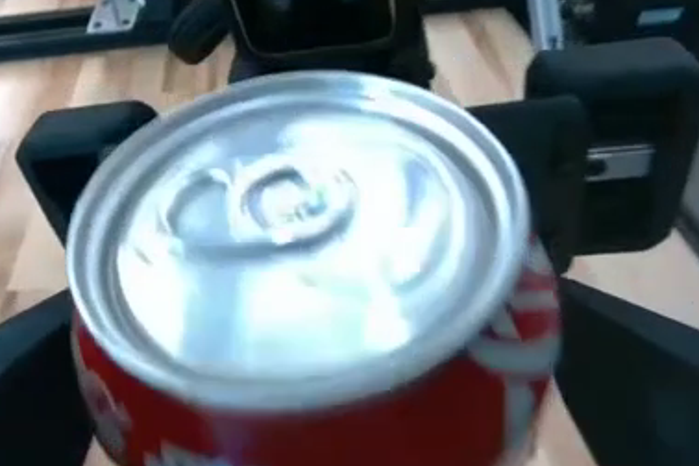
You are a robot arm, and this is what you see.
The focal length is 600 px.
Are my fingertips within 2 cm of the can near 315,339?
no

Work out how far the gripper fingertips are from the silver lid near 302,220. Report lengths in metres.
roughly 0.041 m

